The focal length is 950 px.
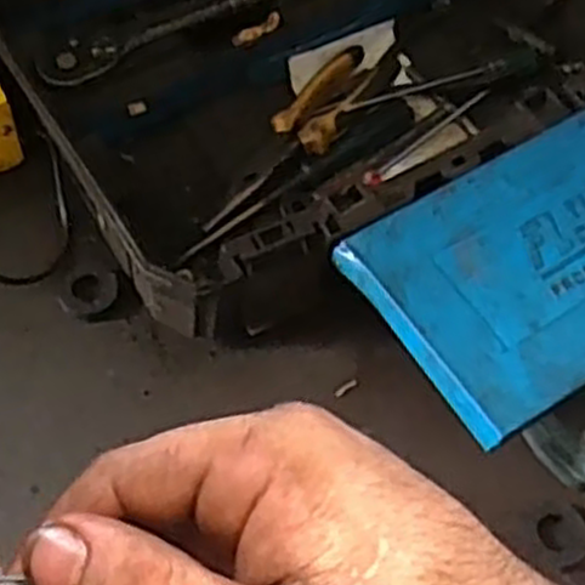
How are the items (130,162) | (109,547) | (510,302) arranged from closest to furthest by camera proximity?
(109,547) → (510,302) → (130,162)

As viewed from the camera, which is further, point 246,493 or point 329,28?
point 329,28

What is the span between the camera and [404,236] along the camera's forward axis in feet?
1.929

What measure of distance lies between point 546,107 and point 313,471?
516 millimetres

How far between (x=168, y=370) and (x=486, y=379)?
205 millimetres

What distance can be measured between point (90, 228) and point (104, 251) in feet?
0.074

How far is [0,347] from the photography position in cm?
61.8

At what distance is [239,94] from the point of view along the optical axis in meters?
0.725

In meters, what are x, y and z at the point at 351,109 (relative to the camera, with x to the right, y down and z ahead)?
(0.043, -0.133, 0.683)

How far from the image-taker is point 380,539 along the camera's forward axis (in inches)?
7.43

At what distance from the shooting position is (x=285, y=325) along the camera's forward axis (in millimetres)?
625

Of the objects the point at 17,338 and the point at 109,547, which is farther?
the point at 17,338

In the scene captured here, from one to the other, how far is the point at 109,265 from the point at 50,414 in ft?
0.351

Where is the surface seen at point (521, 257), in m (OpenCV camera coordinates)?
(0.140, -0.022, 0.587)

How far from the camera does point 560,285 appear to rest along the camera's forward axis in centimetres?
57.9

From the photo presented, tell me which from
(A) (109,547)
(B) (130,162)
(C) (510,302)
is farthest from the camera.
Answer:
(B) (130,162)

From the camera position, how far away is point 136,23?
0.691 m

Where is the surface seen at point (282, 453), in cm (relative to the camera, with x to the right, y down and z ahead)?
(-0.2, 3.4, 20.2)

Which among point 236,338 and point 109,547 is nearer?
point 109,547

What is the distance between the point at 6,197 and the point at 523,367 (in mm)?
374

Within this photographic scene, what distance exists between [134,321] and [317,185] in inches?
6.38

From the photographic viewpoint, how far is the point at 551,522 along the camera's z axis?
587 millimetres

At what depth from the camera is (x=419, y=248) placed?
0.584m
